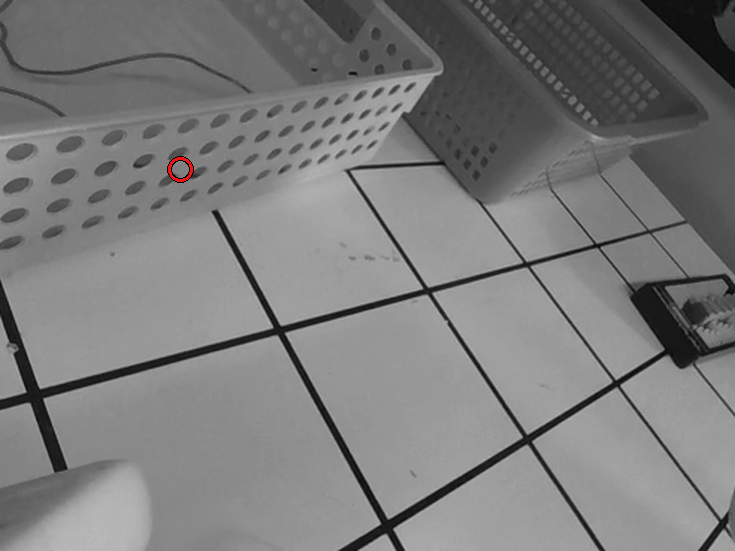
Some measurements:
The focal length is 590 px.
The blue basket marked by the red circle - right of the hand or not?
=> no
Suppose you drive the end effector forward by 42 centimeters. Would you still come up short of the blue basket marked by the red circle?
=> no
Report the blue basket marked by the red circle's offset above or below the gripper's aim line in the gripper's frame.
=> up 0.3 centimeters
